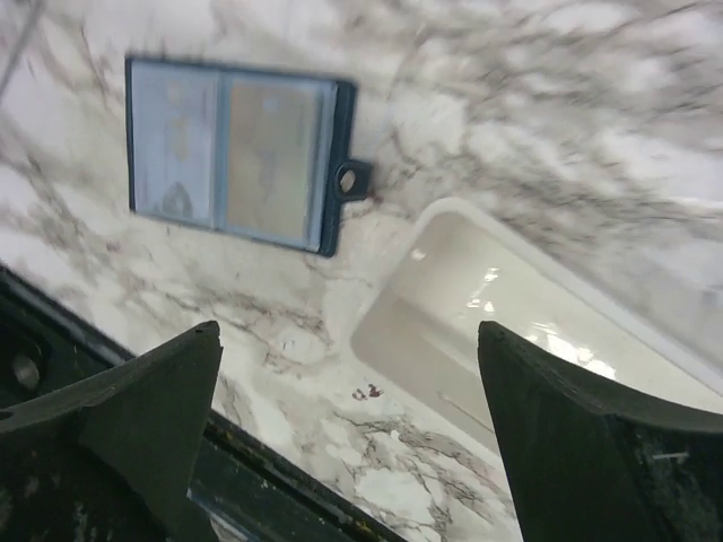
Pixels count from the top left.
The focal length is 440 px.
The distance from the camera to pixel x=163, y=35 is 0.274 meters.
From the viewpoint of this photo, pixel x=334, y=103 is 0.243 meters away.
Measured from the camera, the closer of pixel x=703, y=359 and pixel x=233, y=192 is pixel x=703, y=359.
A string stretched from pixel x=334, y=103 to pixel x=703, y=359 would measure 0.236 meters.
